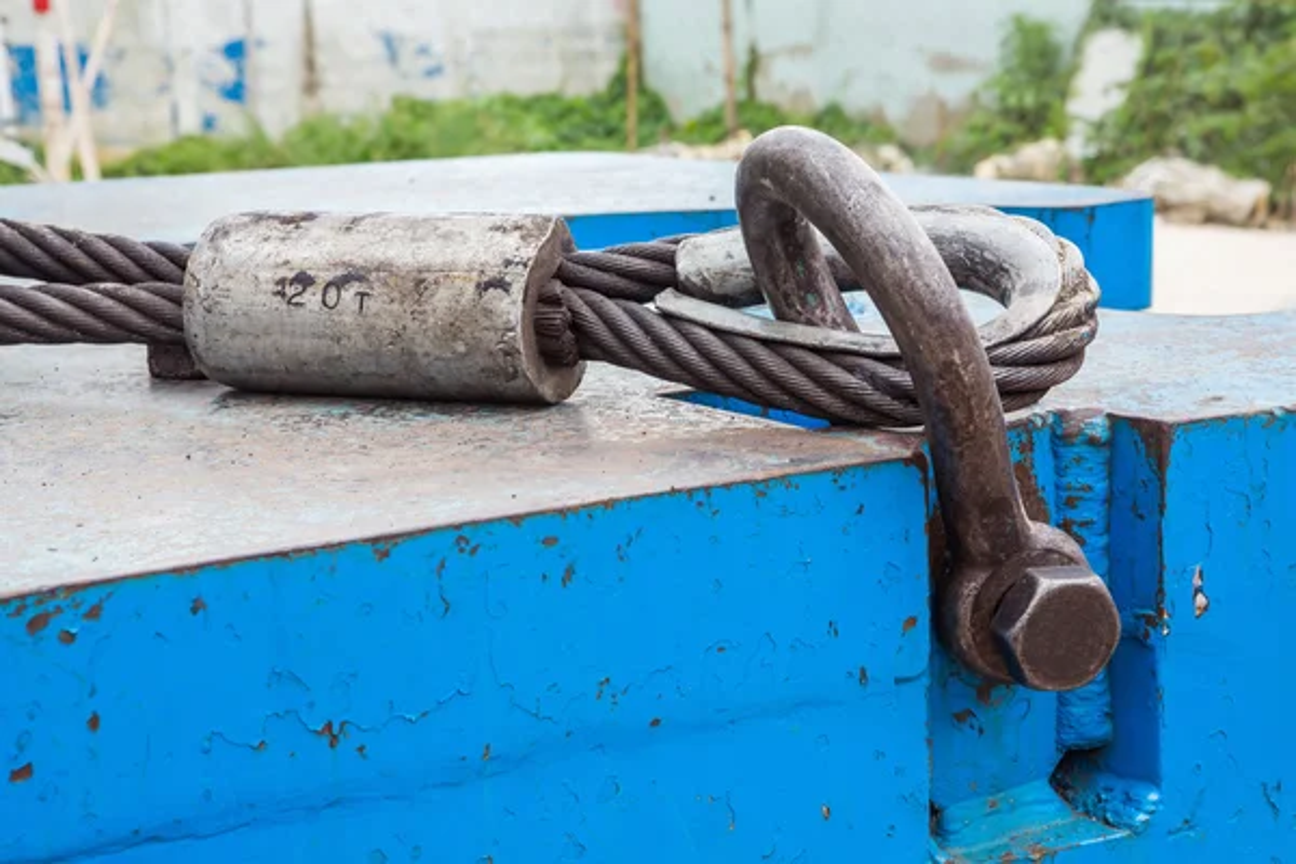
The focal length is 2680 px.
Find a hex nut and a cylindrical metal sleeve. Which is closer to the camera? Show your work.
Hex nut: pixel (1057, 627), depth: about 113.6 cm
Cylindrical metal sleeve: pixel (374, 305), depth: about 127.3 cm
Compare the depths: 113.6 < 127.3
Closer to the camera: hex nut
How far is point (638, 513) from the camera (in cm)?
109.3
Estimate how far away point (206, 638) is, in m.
1.033
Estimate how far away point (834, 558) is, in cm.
113.5
